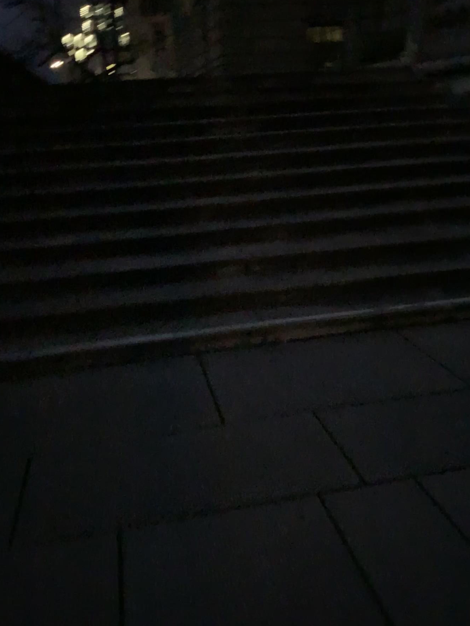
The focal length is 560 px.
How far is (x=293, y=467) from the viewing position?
2.26 metres

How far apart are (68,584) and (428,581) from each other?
1.10 m

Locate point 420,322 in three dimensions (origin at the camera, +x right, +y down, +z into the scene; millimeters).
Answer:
(1237, 65, 3740)

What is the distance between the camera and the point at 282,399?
9.27 ft

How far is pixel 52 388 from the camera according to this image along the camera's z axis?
301 cm

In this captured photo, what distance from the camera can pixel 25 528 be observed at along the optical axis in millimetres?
1955

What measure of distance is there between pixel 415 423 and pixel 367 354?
2.71 feet

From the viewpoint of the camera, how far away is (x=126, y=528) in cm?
194

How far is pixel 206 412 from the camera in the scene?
271 cm

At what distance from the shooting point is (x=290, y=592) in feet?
5.49

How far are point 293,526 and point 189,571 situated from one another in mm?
396

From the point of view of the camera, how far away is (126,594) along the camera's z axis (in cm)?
168

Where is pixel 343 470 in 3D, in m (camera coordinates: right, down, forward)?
(0.43, 0.63, 2.23)

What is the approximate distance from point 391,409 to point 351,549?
3.22 ft

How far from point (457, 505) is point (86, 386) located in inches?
75.6

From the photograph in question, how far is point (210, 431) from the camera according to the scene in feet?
8.34

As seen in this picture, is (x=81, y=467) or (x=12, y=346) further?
(x=12, y=346)

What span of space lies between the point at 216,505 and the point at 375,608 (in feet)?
2.17

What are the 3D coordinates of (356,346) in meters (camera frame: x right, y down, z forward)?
(0.76, 0.21, 3.47)
